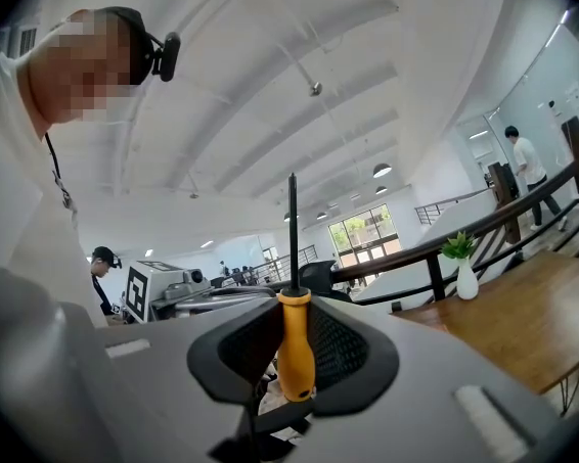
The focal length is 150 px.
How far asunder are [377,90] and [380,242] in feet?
19.128

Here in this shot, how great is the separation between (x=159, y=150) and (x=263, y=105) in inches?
87.74

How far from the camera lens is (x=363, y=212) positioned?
6.579 metres

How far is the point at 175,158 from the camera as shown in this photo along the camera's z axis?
107.91 inches

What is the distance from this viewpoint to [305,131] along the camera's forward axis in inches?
132.23

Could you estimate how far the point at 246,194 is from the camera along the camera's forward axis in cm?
551.2

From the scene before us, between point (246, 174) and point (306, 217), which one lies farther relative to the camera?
point (306, 217)

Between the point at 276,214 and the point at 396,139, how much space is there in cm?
536.1

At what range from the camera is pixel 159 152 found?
7.741ft

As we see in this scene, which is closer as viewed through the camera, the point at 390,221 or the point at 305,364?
the point at 305,364

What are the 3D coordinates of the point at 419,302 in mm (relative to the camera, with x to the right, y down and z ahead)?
(1839, 1033, 1707)

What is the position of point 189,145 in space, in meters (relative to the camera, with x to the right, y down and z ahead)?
(-2.046, -1.718, 2.604)

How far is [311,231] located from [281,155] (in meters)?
4.295

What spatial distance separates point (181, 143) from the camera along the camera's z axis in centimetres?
245.8

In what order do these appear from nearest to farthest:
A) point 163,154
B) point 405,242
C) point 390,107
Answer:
point 163,154, point 390,107, point 405,242

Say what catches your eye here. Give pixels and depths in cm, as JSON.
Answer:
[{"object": "screwdriver", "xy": [296, 342], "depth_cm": 10.0}]

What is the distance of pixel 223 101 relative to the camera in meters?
1.981

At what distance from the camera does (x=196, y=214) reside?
4.460 metres
